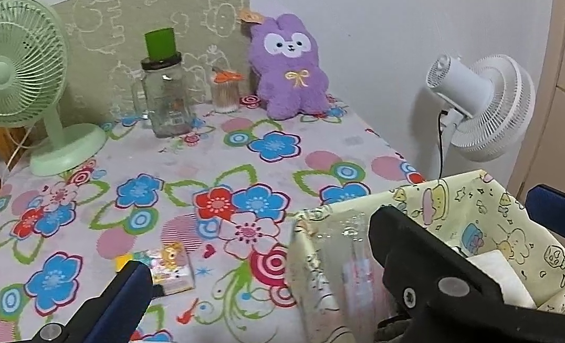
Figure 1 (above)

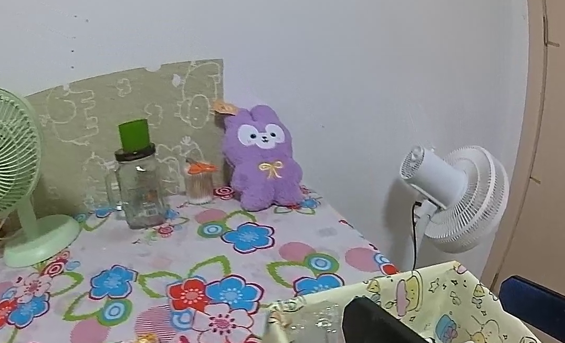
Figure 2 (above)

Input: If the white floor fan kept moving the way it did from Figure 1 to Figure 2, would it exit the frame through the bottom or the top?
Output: the bottom
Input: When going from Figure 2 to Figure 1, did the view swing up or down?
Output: down
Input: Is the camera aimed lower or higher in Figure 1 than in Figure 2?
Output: lower
